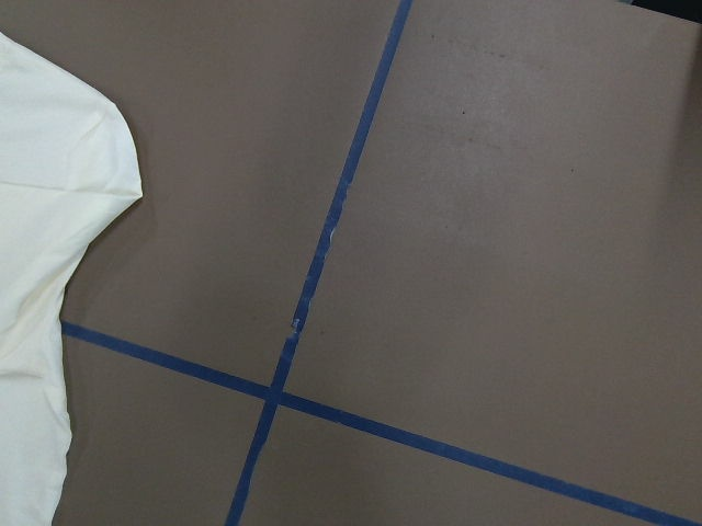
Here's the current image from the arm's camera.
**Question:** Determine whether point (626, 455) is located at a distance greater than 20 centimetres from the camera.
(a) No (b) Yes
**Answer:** b

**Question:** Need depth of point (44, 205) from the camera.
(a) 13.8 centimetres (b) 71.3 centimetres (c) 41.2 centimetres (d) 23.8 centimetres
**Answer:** c

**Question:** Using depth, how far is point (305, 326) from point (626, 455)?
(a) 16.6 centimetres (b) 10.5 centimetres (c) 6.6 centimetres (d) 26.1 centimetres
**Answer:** d

